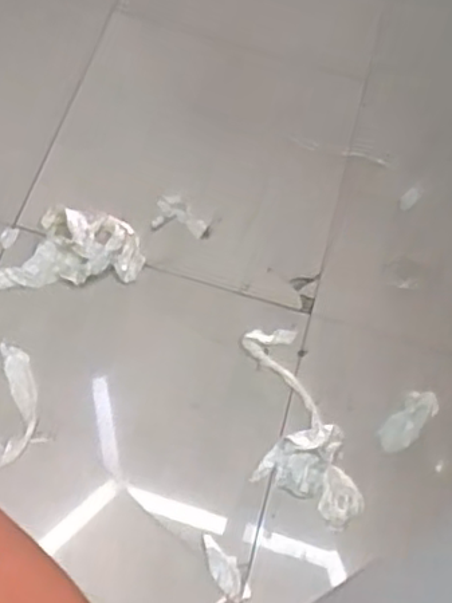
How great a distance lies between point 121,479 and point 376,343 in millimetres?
526

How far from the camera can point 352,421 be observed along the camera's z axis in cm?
146.7

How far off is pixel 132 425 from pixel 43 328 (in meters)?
0.243

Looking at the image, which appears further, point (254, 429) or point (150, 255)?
point (150, 255)

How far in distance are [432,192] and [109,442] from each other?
800mm

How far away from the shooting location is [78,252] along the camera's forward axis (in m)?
1.490

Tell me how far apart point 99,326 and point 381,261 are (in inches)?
22.70

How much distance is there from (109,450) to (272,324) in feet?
1.249

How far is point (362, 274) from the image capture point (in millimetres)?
1624

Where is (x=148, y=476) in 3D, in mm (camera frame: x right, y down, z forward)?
(-139, 312, 1422)

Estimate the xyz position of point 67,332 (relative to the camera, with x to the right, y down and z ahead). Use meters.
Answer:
(-0.293, 0.058, 1.460)

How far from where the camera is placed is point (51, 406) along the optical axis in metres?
1.443

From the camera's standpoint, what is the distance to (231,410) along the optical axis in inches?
56.29

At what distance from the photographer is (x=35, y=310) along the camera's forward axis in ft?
4.836

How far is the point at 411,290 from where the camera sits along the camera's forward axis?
1.608 meters

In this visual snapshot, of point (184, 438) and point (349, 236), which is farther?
point (349, 236)

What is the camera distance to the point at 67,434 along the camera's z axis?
1433 millimetres

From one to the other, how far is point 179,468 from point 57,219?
532 millimetres

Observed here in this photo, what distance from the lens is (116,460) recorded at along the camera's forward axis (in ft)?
4.690

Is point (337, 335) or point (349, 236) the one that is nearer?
point (337, 335)

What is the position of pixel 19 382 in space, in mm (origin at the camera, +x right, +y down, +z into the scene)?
(-378, 148, 1444)
